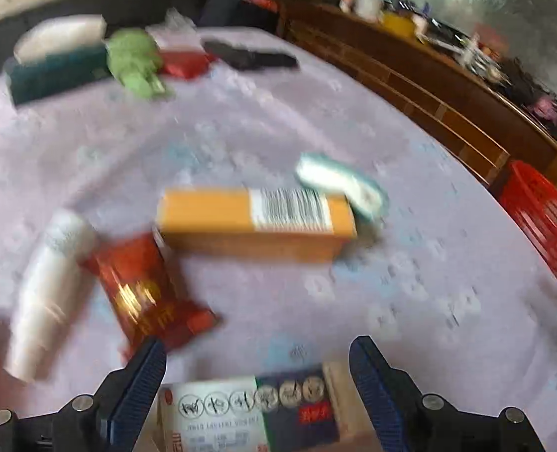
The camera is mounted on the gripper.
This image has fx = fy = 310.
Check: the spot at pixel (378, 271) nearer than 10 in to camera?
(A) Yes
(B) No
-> A
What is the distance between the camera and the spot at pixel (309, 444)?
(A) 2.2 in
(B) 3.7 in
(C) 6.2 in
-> B
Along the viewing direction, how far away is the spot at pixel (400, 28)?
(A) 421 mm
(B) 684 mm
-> B
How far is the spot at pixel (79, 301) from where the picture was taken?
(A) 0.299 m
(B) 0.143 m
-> B
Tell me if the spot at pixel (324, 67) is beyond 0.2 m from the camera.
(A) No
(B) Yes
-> B
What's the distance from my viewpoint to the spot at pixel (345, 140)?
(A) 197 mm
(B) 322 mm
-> B
